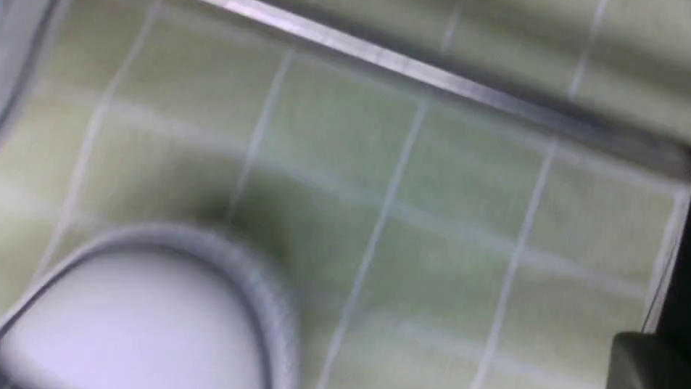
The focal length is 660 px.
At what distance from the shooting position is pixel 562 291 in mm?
231

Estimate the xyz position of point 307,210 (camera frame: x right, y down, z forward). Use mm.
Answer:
(-14, 6, 240)

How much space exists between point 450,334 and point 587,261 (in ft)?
0.186

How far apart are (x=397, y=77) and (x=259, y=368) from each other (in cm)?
12.2

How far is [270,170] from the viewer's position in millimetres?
242

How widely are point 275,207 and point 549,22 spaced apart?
0.123 meters

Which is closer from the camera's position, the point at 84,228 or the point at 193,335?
the point at 193,335

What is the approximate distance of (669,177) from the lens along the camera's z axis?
0.772ft

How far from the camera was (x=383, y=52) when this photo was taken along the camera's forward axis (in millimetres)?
247

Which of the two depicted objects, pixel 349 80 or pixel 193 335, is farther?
pixel 349 80

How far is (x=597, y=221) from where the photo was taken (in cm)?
23.4

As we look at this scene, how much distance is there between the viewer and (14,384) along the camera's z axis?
0.515 feet

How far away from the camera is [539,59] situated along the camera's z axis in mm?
244

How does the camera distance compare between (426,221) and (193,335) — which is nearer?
(193,335)

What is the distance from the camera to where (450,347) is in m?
0.230

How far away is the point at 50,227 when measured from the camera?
9.59 inches

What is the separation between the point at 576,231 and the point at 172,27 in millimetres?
166

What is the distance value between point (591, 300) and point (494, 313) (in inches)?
1.39

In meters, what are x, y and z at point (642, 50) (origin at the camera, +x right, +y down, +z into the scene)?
(0.111, -0.054, 0.243)

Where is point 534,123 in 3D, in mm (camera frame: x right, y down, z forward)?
(70, -26, 241)

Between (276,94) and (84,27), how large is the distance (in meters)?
0.074
